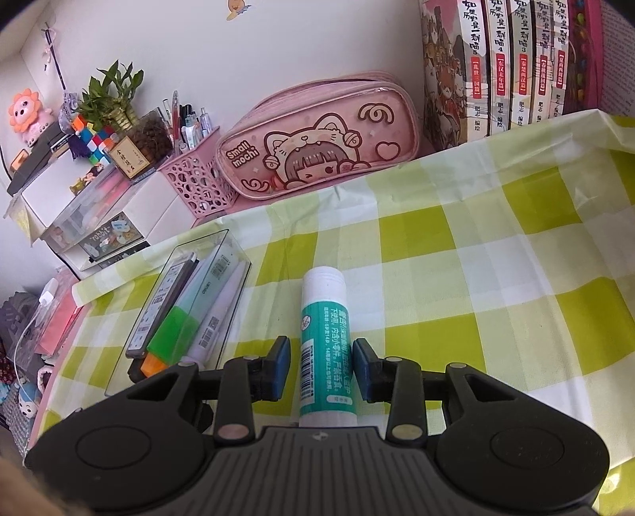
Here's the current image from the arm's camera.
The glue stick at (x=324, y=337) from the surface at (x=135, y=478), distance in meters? 0.111 meters
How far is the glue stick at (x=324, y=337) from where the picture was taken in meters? 0.142 meters
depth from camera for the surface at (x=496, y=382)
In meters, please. 0.071 meters
